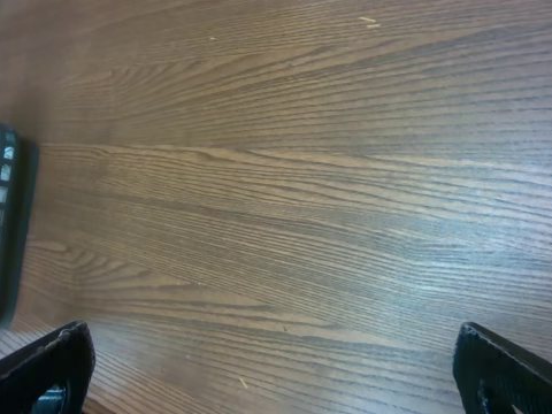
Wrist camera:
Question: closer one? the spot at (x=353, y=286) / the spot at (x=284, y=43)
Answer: the spot at (x=353, y=286)

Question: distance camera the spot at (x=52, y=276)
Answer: ~57.2 cm

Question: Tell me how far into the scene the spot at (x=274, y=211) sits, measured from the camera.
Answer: ~40.1 cm

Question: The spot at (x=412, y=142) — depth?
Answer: ~34.3 cm

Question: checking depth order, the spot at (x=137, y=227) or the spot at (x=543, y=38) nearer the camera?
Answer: the spot at (x=543, y=38)

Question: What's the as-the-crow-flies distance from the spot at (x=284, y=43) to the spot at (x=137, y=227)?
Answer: ~30.0 cm

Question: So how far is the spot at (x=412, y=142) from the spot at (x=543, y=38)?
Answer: ~12.9 cm

